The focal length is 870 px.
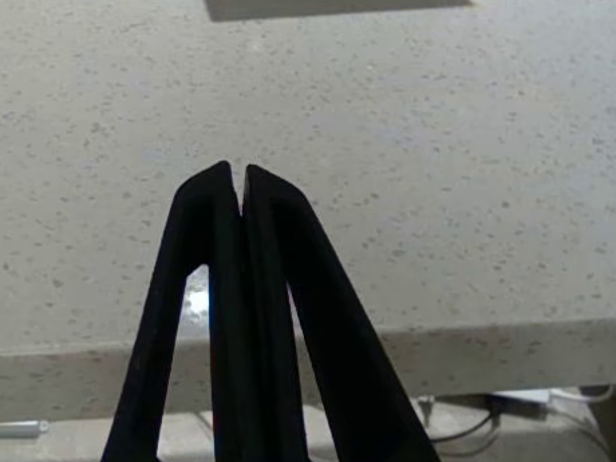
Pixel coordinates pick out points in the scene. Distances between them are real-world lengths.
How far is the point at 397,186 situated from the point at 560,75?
129 millimetres

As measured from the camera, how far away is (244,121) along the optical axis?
1.320ft

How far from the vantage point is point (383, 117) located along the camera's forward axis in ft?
1.356

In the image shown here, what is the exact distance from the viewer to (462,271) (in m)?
0.342

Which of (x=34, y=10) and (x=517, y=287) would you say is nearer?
(x=517, y=287)

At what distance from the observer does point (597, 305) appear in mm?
335

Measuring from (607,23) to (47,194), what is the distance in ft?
1.036

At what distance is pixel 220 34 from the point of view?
460 millimetres

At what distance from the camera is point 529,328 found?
1.069ft

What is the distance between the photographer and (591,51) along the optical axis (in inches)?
18.69

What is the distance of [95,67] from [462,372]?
22.8 centimetres

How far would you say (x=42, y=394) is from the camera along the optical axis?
0.299m

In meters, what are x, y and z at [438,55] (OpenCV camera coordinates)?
(0.064, -0.088, 0.459)

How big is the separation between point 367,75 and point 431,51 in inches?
1.63

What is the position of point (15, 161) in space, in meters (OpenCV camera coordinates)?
(-0.126, -0.030, 0.365)

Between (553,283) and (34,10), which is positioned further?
(34,10)

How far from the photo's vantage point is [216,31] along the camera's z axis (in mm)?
462

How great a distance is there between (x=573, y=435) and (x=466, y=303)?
1.087 m

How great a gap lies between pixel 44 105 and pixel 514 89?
224 millimetres

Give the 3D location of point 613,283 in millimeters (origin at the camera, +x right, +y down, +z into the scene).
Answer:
(110, 19, 345)

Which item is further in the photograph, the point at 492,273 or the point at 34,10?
the point at 34,10
